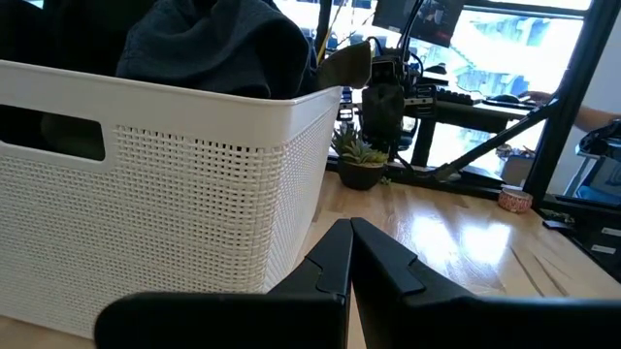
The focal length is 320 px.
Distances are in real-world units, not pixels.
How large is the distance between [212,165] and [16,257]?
179 mm

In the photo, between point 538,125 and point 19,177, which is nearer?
point 19,177

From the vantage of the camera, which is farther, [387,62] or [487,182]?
[487,182]

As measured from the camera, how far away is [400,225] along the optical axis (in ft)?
1.954

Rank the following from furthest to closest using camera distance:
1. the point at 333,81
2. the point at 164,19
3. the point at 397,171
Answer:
the point at 397,171, the point at 333,81, the point at 164,19

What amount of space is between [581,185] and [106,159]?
137.76 inches

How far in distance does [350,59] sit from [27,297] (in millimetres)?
337

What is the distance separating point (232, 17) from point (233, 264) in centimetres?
17.1

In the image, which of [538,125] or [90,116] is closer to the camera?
[90,116]

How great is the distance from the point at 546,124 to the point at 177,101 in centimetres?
84.8

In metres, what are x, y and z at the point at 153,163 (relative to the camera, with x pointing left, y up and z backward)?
(0.086, 0.008, -0.169)

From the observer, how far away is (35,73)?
158mm

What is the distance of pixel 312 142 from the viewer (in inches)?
10.69

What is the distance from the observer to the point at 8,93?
0.166 m

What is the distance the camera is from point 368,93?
59.1cm

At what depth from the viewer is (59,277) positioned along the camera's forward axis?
222 mm

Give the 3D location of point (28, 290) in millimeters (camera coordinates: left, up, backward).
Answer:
(215, -85, -235)

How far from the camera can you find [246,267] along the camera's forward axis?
0.621ft

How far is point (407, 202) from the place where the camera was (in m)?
0.710

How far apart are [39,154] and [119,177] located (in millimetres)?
51

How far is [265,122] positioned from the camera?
15.6cm

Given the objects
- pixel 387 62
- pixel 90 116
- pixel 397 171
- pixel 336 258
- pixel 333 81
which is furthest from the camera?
pixel 397 171

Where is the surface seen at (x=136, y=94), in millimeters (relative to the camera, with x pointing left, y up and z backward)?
(87, 41, -153)
